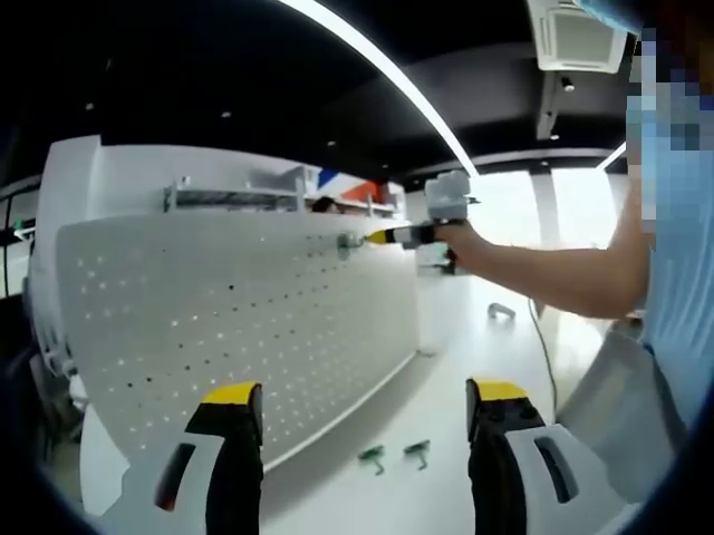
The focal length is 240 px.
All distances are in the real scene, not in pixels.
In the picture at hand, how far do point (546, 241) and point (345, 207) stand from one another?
450.0cm

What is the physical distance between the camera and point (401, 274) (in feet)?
1.897

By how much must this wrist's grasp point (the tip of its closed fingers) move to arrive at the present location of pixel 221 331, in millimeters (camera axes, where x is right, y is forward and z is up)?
(-158, 110, -17)

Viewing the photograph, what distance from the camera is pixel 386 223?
1.735 feet

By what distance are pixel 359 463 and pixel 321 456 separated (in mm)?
62

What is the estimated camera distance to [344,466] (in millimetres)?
266

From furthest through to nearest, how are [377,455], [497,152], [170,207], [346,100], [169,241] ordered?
[497,152] > [346,100] > [170,207] > [377,455] > [169,241]

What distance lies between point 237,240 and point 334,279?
17.7 centimetres

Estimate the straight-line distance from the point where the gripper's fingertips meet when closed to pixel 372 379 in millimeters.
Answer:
392

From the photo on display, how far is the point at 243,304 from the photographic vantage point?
0.854 feet

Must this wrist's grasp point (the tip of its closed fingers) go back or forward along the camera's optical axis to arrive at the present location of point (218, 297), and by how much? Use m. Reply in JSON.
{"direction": "forward", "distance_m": 0.109}

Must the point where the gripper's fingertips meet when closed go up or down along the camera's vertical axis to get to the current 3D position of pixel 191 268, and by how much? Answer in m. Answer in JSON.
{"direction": "up", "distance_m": 0.056}

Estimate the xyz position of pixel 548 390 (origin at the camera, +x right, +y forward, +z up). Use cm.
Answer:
(38.3, 32.8, -24.1)

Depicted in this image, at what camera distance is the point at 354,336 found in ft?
1.400

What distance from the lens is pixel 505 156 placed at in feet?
13.472

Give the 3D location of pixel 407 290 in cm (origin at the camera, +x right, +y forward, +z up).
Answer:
(12.0, 60.9, -4.5)

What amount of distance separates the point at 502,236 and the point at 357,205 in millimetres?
3512

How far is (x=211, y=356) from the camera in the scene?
0.721 ft

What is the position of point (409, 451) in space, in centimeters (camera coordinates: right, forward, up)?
(7.5, 28.3, -27.4)

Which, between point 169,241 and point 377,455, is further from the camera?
point 377,455

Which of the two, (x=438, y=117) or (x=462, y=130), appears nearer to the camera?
(x=438, y=117)

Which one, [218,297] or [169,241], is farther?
[218,297]

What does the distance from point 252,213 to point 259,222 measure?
1.5 cm

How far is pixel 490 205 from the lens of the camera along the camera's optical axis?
4888 mm

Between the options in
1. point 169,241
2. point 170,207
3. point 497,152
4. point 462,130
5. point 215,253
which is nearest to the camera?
point 169,241

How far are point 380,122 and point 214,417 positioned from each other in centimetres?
358.3

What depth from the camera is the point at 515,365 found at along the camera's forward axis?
1.529 feet
